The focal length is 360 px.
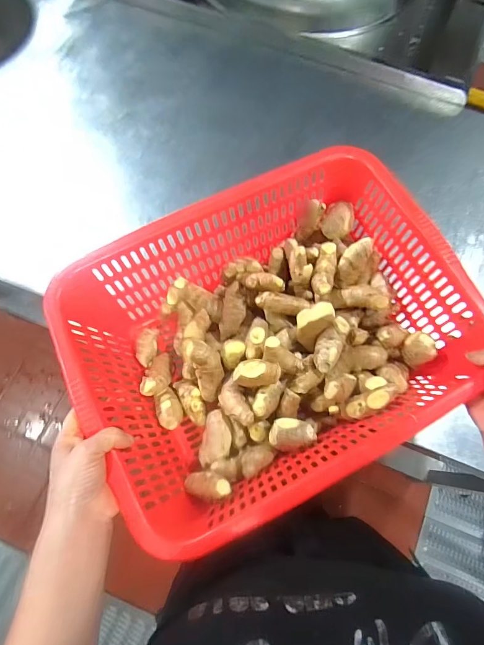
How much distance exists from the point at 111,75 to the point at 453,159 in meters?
0.631

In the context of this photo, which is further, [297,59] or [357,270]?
[297,59]

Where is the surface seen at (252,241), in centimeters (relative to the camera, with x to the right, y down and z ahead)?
(1.6, -11.0, 50.5)

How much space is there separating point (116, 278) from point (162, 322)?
99 mm

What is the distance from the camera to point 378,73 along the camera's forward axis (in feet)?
2.176

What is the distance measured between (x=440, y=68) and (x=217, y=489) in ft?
2.841

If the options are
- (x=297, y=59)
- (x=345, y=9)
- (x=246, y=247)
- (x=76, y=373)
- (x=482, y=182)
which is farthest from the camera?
(x=345, y=9)

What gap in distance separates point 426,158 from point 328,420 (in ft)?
1.592

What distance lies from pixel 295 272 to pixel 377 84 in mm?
444

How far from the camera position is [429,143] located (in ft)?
2.038

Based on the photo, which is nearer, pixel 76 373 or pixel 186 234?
pixel 76 373

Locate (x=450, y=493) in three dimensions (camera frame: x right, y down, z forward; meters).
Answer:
(0.708, 0.582, 1.126)

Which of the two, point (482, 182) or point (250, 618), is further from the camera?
point (482, 182)

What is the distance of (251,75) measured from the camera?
68.3cm

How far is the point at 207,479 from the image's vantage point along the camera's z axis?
0.390m

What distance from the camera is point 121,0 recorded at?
83.4cm

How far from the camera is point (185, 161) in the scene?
63.1cm

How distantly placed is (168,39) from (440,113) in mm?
523

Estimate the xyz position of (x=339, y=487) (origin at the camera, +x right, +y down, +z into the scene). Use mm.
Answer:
(340, 574, 1180)

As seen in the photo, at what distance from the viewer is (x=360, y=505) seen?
1.162 meters

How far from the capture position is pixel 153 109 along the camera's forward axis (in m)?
0.680

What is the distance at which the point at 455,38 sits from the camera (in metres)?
0.697

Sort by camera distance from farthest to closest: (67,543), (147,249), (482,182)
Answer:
(482,182), (147,249), (67,543)
